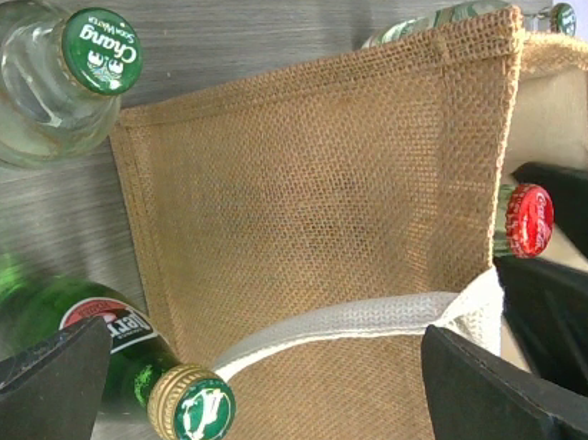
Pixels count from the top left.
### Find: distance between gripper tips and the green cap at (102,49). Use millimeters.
about 101 millimeters

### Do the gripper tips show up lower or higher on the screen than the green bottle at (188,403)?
higher

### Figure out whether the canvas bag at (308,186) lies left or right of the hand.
right

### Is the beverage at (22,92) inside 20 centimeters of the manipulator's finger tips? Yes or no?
yes

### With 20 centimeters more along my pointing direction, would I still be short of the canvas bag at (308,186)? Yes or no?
no

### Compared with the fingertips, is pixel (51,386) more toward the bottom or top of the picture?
bottom

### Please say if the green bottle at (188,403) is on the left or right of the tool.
left

